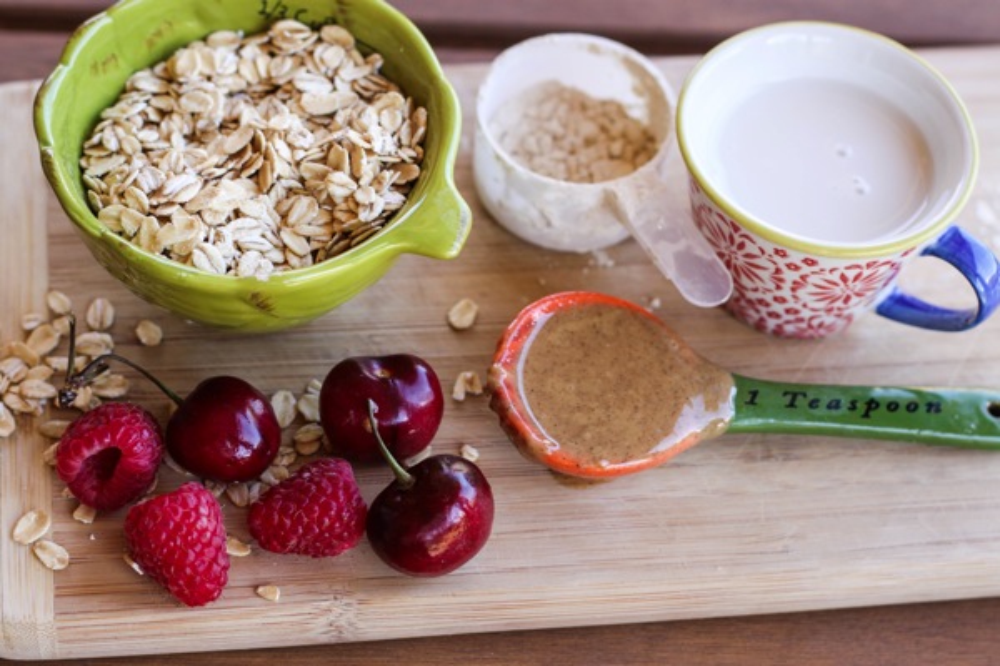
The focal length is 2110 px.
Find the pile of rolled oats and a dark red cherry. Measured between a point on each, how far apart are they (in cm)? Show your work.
Pile of rolled oats: at (257, 150), depth ~ 40.6 cm
Dark red cherry: at (430, 516), depth ~ 38.2 cm
Difference in the image plane ~ 7.7 cm
Depth difference = 40.6 - 38.2 = 2.4 cm
Distance = sqrt(difference in the image plane**2 + depth difference**2) = sqrt(7.7**2 + 2.4**2) = 8.1 cm
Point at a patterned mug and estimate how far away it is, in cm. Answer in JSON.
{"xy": [830, 178], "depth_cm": 41.7}
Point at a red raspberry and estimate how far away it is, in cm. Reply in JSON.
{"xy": [180, 543], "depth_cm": 37.7}
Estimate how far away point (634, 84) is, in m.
0.45
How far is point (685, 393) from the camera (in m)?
0.41
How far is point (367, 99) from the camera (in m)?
0.42
